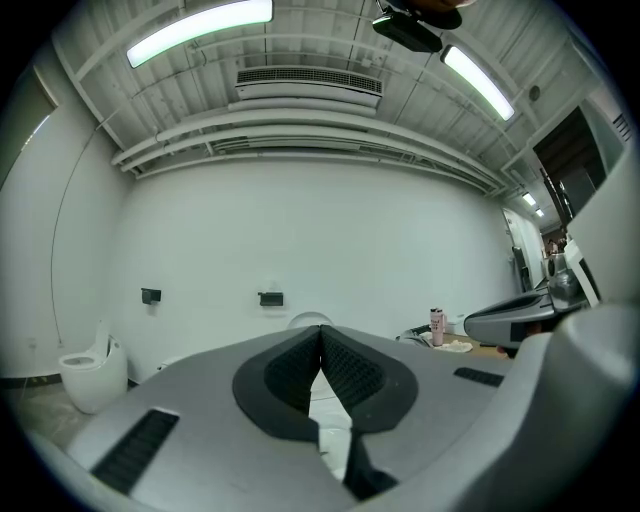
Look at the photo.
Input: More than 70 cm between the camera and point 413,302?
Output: Yep
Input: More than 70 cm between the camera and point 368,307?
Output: Yep
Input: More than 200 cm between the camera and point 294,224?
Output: Nope
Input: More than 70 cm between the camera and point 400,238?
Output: Yep
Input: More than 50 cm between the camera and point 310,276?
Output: Yep
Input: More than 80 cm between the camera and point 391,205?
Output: Yep
